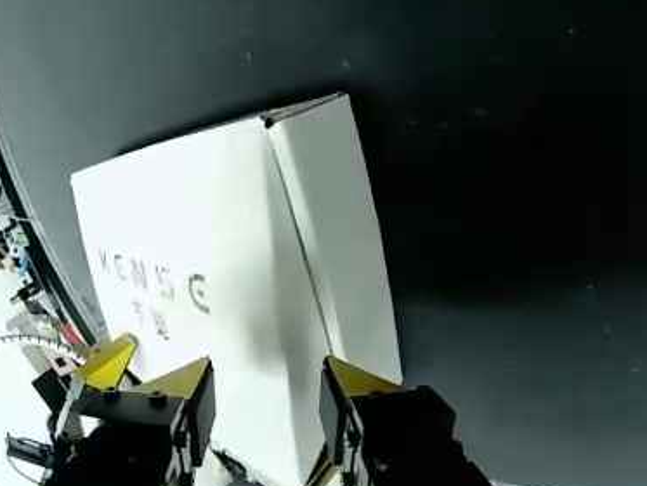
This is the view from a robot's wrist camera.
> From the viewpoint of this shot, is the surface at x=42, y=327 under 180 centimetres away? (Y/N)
N
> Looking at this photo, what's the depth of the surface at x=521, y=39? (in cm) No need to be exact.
8
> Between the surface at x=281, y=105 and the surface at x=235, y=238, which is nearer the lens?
surface at x=235, y=238
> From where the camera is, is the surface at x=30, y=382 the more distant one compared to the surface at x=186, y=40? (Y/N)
Y
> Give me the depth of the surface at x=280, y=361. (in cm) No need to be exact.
12
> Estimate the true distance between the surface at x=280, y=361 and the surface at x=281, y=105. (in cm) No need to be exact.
10
